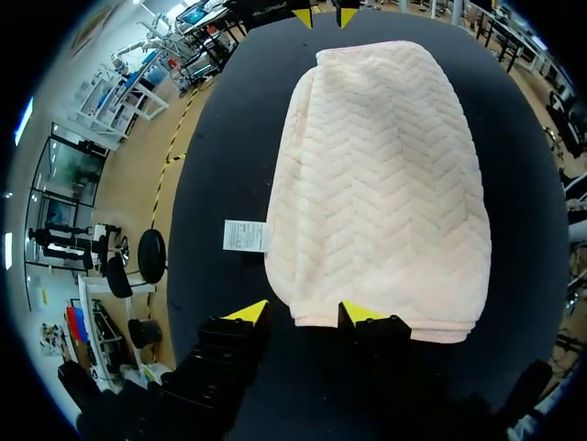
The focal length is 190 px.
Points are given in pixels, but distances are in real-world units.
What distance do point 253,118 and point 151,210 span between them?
67.82 inches

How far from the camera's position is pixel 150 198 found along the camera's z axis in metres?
1.413

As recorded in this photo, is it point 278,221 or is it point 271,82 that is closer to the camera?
point 278,221

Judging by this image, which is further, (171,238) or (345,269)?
(171,238)

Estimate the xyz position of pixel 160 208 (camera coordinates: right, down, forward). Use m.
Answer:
(-1.204, -0.166, 1.335)

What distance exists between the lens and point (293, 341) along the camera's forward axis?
17.2cm

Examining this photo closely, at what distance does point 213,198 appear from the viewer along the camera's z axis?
8.82 inches

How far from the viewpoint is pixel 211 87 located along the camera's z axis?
1.452 meters

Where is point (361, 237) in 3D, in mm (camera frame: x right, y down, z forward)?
(47, 8, 146)

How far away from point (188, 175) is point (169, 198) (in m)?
1.408

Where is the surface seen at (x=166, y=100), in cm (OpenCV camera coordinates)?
(-186.1, -175.3, 176.1)

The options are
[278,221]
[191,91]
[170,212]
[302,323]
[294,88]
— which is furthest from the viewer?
[191,91]

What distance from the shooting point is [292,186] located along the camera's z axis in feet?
0.630

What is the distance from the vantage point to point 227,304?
0.194 metres

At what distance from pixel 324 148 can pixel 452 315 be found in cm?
18.1

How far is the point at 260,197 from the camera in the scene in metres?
0.205

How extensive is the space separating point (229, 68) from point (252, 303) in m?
0.442

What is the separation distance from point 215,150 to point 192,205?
0.275 feet

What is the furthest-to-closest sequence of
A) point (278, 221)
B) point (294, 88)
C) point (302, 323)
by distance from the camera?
point (294, 88)
point (278, 221)
point (302, 323)

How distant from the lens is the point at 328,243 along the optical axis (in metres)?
0.156

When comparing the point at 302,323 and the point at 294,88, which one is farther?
the point at 294,88

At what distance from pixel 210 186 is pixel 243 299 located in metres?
0.147

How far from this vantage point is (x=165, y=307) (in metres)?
1.137
